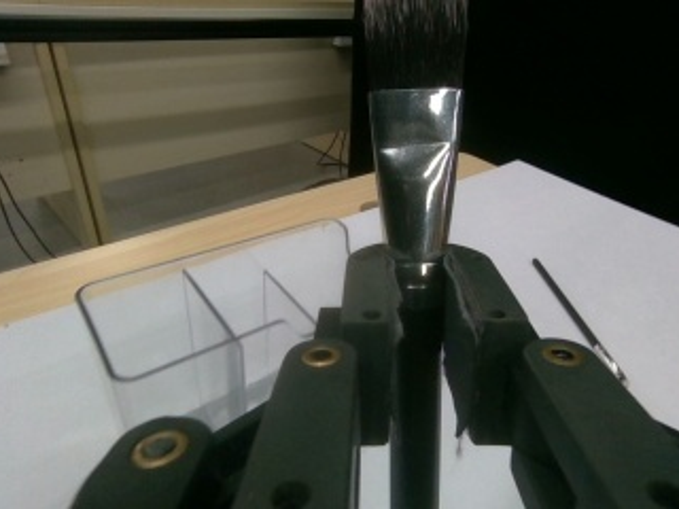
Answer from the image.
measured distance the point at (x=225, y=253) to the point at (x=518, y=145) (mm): 1177
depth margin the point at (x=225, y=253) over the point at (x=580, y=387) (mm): 167
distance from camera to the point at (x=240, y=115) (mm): 1599
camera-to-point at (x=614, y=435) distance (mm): 52
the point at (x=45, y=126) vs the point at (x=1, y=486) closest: point at (x=1, y=486)
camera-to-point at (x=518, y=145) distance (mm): 1227
